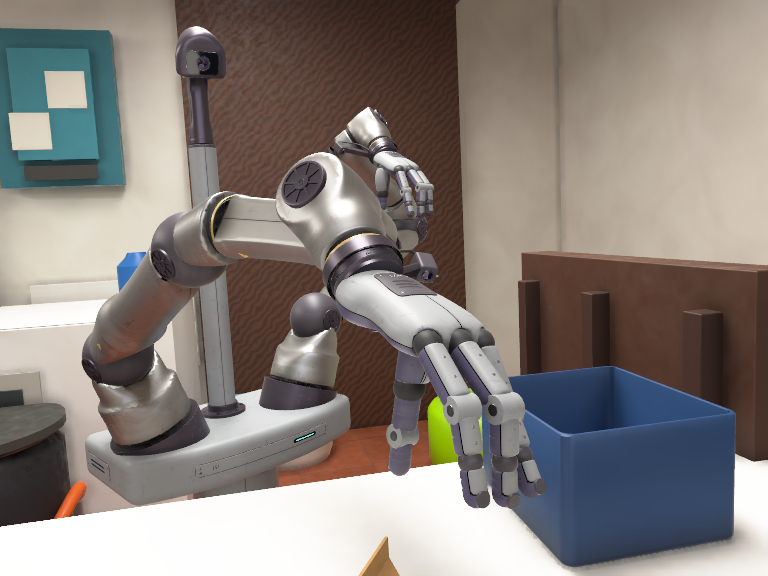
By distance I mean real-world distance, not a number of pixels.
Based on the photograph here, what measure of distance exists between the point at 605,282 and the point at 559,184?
302.2 centimetres

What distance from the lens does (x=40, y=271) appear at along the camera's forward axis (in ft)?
10.29

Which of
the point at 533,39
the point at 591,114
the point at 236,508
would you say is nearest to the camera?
the point at 236,508

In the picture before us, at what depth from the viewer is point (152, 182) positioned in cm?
322.0

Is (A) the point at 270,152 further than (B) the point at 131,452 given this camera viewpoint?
Yes

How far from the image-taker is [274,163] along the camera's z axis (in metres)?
3.24

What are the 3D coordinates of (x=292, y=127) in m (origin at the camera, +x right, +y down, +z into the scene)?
(-0.497, -0.872, 3.240)

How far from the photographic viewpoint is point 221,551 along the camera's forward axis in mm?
524

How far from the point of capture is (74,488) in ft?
6.80

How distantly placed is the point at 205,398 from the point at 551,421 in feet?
9.93

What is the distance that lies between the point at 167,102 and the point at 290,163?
2.381 ft

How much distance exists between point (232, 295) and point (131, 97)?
1171mm

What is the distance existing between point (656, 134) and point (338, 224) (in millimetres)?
2821

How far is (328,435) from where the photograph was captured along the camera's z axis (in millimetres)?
1214

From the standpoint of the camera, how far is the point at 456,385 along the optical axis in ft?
1.16

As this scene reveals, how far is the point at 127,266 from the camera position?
8.806 feet

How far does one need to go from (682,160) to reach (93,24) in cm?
298.6

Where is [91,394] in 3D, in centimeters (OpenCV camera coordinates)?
(-111.0, 40.4, 226.3)

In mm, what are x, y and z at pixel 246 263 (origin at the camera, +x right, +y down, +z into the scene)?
(-750, -134, 3253)

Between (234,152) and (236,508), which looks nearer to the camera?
(236,508)

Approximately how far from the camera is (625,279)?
0.85 meters

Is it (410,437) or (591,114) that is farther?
(591,114)

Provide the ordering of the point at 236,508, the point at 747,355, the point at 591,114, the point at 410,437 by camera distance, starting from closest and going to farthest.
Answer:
the point at 410,437, the point at 236,508, the point at 747,355, the point at 591,114
